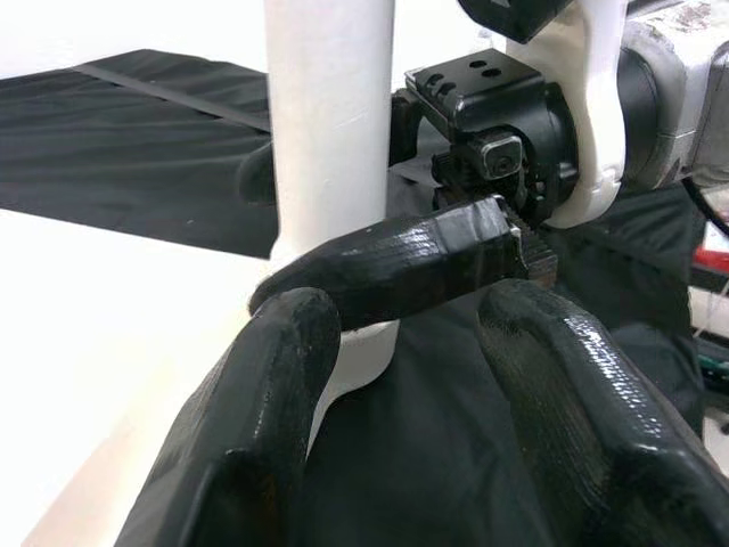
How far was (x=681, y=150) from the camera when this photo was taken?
0.149 m

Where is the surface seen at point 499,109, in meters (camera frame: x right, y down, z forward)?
(0.036, -0.044, 0.125)

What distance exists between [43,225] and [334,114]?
19.9 cm

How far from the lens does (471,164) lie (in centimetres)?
13.6

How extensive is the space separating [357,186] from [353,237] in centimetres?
2.7

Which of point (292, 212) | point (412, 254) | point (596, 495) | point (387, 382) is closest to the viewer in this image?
point (596, 495)

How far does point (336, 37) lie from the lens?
0.109 meters

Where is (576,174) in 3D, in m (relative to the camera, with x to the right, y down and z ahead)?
(0.061, -0.029, 0.133)

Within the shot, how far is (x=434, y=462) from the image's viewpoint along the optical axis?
16.0 cm

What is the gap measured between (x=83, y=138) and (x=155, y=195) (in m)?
0.105

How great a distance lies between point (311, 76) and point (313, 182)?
2.7 centimetres

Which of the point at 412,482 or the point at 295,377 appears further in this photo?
the point at 412,482

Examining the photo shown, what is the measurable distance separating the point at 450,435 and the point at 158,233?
6.84 inches

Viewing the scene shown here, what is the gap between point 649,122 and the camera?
14.3cm

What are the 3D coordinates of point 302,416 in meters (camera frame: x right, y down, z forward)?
(-0.010, 0.023, 0.073)

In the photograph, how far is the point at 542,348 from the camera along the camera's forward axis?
71 millimetres

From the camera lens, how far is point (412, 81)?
154 millimetres

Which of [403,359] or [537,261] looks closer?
[537,261]

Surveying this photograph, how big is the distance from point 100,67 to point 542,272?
1.567ft

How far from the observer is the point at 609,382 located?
61 millimetres

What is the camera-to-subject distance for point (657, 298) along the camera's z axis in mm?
238

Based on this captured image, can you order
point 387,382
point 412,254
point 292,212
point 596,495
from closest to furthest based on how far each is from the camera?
point 596,495, point 412,254, point 292,212, point 387,382

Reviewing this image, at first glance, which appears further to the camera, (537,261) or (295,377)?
(537,261)
